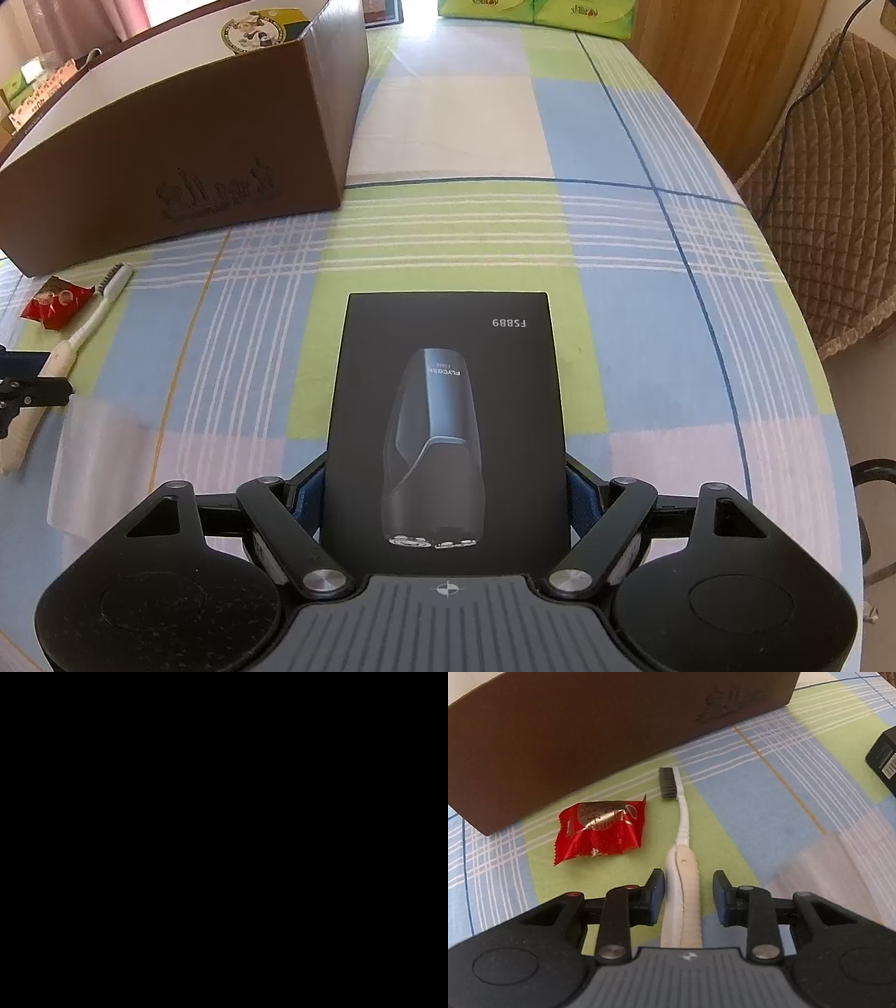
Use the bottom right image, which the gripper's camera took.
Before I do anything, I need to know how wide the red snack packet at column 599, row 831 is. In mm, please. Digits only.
36
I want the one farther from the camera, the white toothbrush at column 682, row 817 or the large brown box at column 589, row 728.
white toothbrush
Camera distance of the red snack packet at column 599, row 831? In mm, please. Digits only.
160
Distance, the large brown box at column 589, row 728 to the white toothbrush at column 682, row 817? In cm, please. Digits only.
9.1
